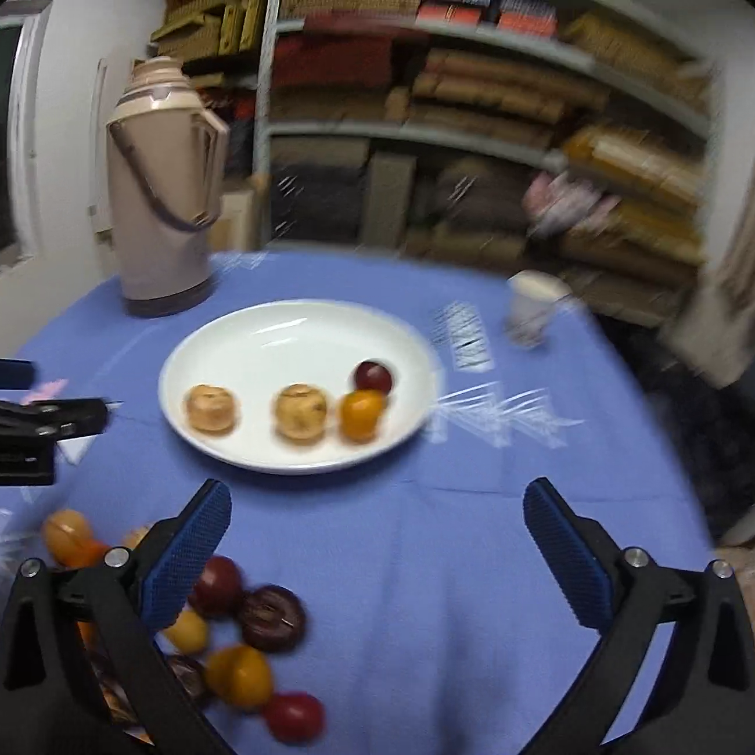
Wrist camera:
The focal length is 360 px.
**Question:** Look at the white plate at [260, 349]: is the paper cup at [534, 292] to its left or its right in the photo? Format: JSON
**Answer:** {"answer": "right"}

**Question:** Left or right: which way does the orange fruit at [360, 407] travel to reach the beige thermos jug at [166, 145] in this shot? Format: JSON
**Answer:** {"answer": "left"}

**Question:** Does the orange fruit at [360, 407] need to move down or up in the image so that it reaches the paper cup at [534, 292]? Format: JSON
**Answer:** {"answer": "up"}

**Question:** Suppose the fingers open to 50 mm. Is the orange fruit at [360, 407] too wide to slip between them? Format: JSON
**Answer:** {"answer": false}

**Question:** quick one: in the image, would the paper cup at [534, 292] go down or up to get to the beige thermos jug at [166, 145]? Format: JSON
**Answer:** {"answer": "up"}

